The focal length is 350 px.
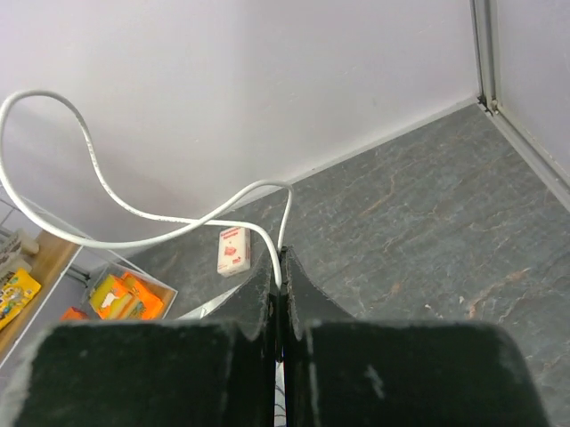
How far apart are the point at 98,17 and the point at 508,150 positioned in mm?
728

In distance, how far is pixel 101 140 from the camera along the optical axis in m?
0.73

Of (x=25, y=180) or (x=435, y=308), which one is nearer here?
(x=435, y=308)

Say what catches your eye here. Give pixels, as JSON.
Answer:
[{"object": "thin white cable", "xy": [284, 219]}]

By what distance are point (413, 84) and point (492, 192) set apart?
0.893 ft

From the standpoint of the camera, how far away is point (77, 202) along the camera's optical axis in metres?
0.86

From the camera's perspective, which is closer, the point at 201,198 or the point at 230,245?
the point at 230,245

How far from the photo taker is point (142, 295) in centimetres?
76.2

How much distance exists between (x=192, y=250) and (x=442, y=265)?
0.57m

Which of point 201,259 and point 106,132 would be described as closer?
point 106,132

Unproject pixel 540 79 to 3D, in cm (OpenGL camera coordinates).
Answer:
(39.3, 20.6, -52.7)

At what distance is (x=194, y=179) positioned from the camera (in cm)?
83.3

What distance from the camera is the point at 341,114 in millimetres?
735

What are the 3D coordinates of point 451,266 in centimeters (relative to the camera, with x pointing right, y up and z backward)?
(25.9, -8.1, -53.5)

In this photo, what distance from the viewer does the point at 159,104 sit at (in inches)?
27.00

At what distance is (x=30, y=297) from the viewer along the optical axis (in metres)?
0.58

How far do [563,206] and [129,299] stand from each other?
80.1cm

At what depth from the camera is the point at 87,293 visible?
0.99 meters
